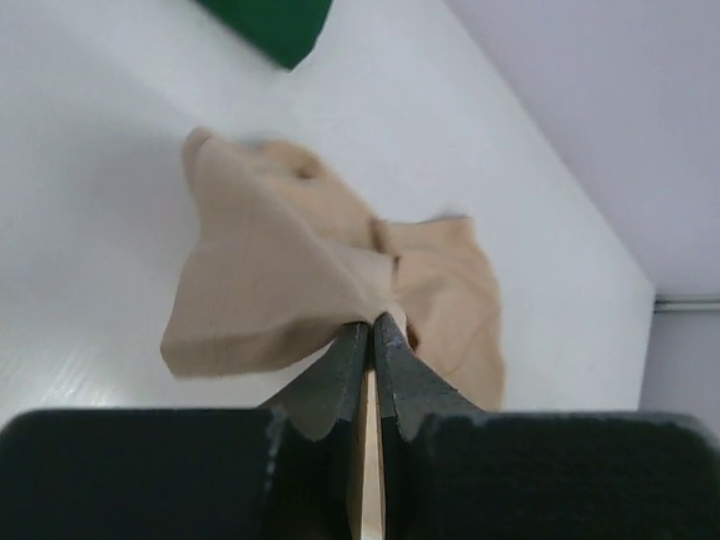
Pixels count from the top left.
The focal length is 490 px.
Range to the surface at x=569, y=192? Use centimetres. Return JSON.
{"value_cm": 77}

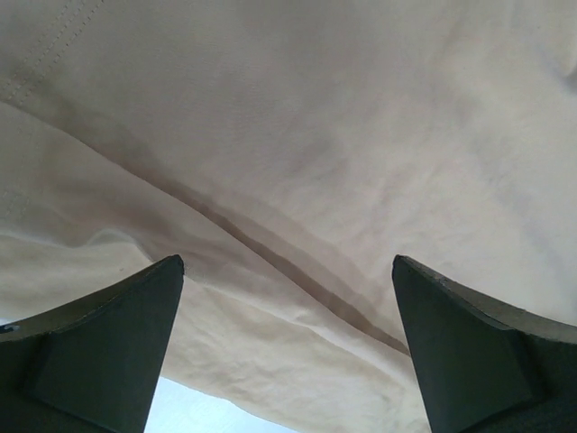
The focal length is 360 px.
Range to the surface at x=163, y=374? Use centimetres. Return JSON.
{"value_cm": 23}

